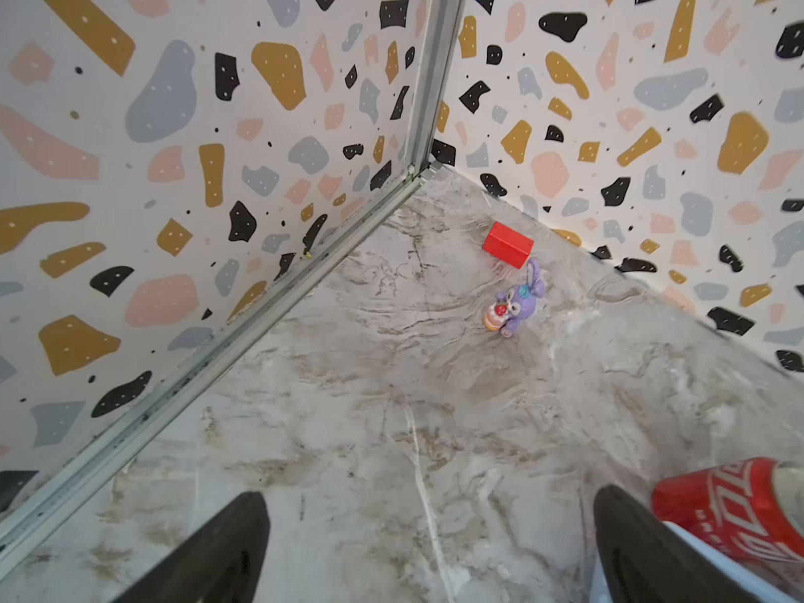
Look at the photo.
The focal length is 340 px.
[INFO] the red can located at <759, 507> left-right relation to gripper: right
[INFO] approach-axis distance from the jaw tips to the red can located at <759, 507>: 3.6 inches
